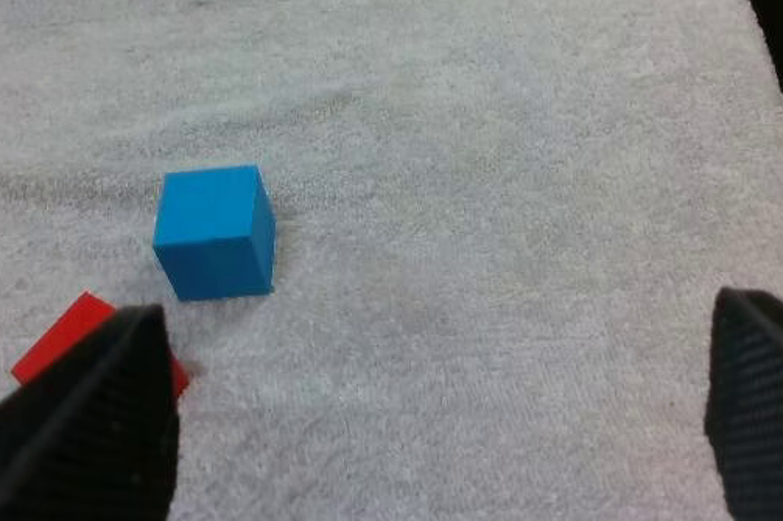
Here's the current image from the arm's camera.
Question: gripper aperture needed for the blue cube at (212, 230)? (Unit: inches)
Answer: 2 in

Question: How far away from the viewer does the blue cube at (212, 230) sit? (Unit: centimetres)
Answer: 37 cm

